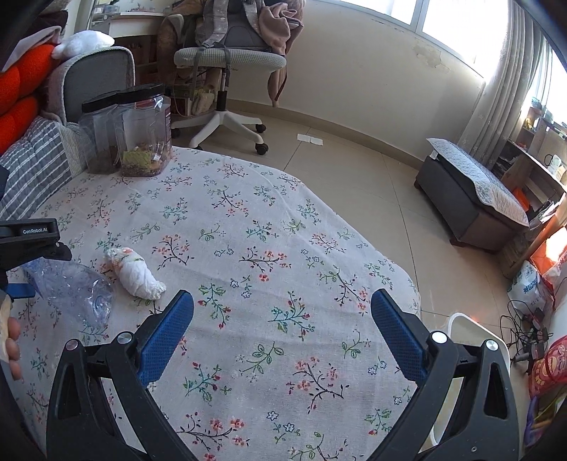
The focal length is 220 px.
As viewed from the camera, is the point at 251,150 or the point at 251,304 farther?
the point at 251,150

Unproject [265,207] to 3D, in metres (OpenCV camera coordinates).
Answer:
(-0.027, -0.037, 0.323)

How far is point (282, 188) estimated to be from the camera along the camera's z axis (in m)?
0.37

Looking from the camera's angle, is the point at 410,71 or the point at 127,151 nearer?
the point at 127,151

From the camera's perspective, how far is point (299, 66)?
4.076 feet

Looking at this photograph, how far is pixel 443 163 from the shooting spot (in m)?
0.93

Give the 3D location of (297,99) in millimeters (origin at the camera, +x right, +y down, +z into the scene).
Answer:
(98, -993, 1424)

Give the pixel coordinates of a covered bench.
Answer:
(471,198)

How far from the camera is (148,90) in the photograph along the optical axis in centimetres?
23.5

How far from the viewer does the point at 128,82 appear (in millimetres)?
332

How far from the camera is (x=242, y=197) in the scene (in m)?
0.33

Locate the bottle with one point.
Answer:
[71,290]

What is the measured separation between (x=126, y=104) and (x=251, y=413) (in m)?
0.42

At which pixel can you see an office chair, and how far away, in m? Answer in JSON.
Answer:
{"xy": [230, 60], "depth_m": 0.604}

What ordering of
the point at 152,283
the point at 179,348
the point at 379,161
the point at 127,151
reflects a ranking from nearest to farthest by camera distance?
the point at 179,348, the point at 152,283, the point at 127,151, the point at 379,161

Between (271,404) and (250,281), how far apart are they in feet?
0.43

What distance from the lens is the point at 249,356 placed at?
0.555 feet

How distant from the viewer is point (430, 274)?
66.4 cm

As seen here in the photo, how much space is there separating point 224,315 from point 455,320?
0.33 metres

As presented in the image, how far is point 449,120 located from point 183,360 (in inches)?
75.59
